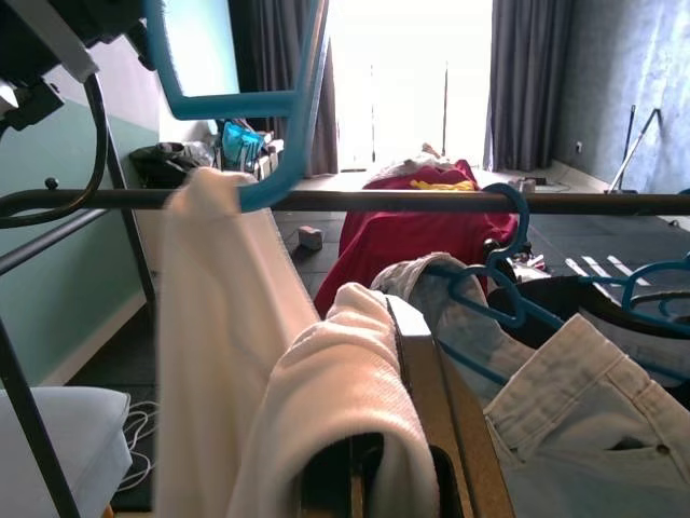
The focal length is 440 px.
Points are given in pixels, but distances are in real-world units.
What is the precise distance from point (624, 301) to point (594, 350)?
5.18 inches

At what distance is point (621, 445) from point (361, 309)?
0.243 meters

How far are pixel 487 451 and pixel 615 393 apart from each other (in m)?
0.246

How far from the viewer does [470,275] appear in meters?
0.357

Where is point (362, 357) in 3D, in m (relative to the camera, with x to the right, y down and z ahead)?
(0.003, 0.017, 0.071)

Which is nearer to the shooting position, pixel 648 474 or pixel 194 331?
pixel 194 331

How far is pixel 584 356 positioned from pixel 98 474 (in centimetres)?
93.5

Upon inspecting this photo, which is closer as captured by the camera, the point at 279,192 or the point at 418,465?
the point at 418,465

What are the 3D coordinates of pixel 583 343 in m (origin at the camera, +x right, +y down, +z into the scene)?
(0.151, 0.057, 0.268)

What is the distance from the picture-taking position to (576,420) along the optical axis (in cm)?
26.3

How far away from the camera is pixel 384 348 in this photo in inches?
2.94

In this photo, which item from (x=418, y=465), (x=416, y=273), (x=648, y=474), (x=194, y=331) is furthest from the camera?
(x=416, y=273)

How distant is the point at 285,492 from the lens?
6.4 centimetres

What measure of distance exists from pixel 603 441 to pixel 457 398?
248 mm

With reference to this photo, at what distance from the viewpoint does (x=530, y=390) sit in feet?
0.879

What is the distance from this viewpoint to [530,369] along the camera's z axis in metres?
0.271

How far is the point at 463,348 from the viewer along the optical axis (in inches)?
14.22

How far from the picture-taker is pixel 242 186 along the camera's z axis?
0.429ft

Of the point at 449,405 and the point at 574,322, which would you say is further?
the point at 574,322

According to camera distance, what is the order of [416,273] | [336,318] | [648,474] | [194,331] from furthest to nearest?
[416,273]
[648,474]
[194,331]
[336,318]

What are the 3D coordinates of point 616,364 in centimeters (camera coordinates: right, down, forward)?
(16.7, 6.8, 26.0)

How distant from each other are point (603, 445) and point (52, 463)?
0.626m

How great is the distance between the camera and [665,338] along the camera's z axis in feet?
1.143
